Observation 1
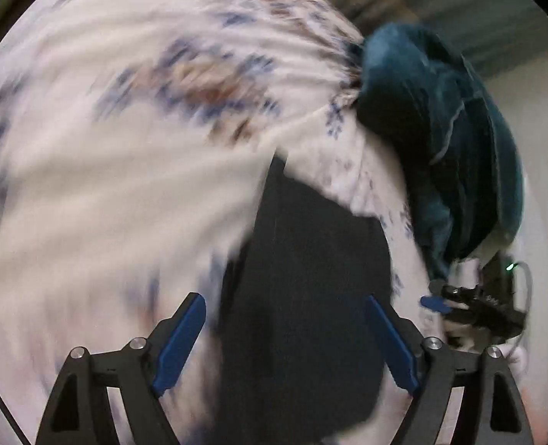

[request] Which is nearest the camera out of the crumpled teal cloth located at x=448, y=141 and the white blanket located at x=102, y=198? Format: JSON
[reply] {"result": "white blanket"}
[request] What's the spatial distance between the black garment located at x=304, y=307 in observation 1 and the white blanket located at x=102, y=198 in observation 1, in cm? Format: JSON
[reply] {"result_cm": 21.5}
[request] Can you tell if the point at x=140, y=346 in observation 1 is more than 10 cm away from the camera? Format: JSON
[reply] {"result": false}
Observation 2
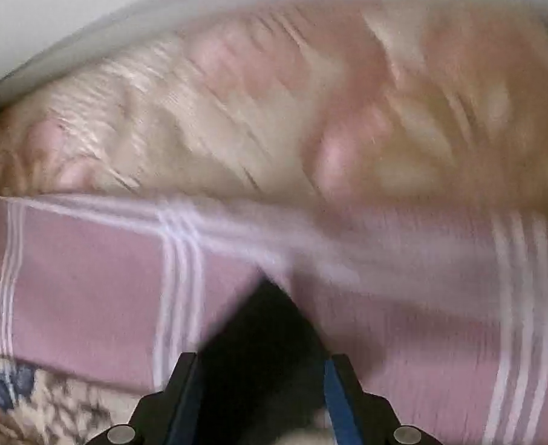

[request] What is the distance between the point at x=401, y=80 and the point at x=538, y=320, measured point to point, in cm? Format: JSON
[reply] {"result_cm": 12.6}
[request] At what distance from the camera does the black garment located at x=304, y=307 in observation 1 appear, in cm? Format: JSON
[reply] {"result_cm": 23.6}
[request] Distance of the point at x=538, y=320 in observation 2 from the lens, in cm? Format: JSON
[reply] {"result_cm": 11.9}
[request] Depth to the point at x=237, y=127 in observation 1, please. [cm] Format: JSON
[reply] {"result_cm": 25.0}
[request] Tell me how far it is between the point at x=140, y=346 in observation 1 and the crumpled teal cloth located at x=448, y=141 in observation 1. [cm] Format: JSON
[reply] {"result_cm": 60.9}
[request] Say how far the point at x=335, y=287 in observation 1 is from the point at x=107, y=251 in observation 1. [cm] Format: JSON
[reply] {"result_cm": 24.1}
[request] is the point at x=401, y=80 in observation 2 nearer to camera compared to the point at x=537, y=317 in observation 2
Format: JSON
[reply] {"result": false}
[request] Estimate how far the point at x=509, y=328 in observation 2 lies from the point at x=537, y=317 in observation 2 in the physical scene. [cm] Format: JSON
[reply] {"result_cm": 1.4}
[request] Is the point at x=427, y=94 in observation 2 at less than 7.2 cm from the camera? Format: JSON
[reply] {"result": false}
